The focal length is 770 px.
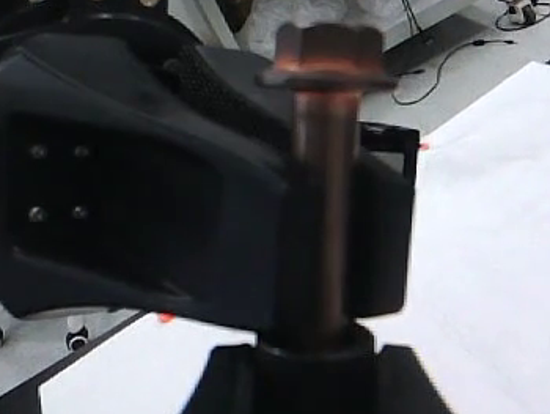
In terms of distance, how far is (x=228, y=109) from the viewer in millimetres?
123

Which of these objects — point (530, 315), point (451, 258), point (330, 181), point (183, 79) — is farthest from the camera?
point (451, 258)

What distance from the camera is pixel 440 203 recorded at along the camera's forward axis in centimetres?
67.4

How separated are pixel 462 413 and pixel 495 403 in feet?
0.071

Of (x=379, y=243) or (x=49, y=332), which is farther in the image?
(x=49, y=332)

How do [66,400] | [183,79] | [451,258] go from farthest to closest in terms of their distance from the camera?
[66,400] → [451,258] → [183,79]

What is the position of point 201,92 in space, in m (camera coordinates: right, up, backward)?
(-0.012, 0.019, -0.127)

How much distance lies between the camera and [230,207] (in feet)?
0.378

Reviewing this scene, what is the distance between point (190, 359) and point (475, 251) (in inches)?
10.06

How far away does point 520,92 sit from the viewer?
0.752 metres

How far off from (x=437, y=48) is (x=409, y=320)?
1933 millimetres

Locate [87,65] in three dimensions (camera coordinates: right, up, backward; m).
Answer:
(-0.031, 0.023, -0.127)

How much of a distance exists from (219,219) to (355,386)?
3.2cm

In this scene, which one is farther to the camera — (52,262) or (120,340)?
(120,340)

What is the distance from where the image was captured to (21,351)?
7.770 feet

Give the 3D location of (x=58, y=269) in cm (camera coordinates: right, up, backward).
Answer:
(-3.8, -1.1, -13.8)

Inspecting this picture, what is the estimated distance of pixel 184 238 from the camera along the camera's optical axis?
12.5 cm

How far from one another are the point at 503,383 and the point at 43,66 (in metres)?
0.434

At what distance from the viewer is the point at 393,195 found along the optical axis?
106 mm

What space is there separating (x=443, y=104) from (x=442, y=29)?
49.4 cm

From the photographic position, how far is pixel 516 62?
6.815 ft

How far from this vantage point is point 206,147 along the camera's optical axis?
116 millimetres
